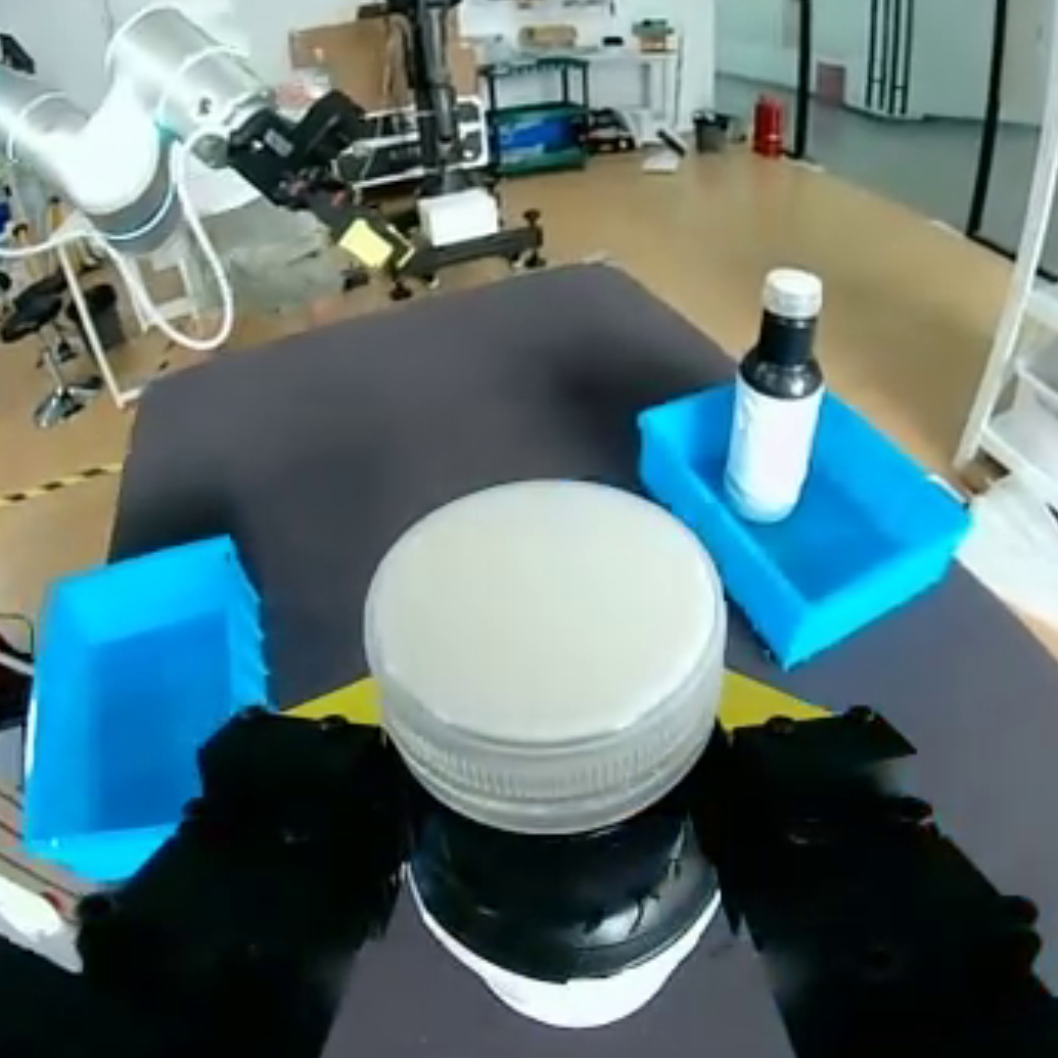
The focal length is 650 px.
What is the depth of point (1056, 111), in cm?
101.0
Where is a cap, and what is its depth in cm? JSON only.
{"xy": [544, 621], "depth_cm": 7.4}
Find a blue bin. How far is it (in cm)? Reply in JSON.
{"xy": [872, 538], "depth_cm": 48.7}
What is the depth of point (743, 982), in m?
0.24
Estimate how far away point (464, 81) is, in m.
3.27
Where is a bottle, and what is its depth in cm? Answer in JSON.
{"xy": [783, 384], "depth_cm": 43.2}
